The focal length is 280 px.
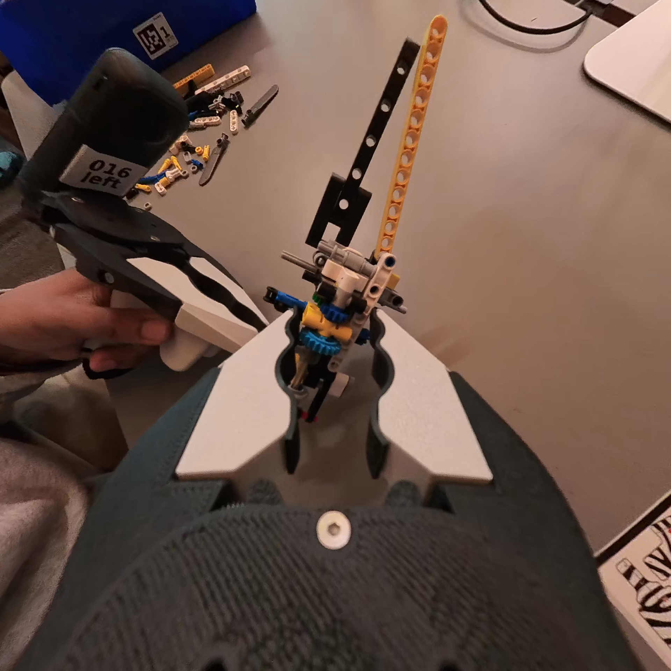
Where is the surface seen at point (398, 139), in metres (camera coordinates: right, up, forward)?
(0.061, 0.191, 0.274)

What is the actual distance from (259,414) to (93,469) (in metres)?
0.354

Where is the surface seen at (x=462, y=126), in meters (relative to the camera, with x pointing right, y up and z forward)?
(0.120, 0.197, 0.266)

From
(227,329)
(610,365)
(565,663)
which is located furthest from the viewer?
(610,365)

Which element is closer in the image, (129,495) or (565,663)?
(565,663)

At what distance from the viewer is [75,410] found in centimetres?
30.7

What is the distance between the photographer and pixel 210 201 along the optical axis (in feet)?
0.962

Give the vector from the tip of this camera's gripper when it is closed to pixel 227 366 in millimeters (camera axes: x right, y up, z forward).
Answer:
(-36, -25, -59)

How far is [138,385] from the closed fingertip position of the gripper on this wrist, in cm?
20.7

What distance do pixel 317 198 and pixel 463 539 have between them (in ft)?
0.924

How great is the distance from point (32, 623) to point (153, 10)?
59.1 centimetres

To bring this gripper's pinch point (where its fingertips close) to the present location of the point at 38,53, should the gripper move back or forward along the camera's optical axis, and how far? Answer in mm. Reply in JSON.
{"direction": "forward", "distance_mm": 147}

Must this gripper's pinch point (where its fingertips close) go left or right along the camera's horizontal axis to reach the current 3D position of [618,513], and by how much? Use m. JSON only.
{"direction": "right", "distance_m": 0.170}

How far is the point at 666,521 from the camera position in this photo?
0.540 feet

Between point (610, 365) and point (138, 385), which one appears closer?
point (610, 365)

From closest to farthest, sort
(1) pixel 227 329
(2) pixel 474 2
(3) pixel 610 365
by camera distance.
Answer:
1. (1) pixel 227 329
2. (3) pixel 610 365
3. (2) pixel 474 2

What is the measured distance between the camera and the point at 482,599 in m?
0.042

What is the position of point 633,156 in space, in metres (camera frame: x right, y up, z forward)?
(0.242, 0.145, 0.229)

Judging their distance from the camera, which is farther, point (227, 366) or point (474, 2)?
point (474, 2)

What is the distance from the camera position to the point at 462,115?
269 millimetres

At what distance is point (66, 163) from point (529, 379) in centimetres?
31.8

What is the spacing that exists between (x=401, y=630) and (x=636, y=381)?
0.241 m

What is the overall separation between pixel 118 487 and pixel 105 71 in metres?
0.195

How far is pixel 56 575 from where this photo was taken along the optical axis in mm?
224

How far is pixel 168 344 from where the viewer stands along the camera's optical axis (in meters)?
0.183

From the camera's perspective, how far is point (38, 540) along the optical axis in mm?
221

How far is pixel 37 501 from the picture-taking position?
22.8 cm
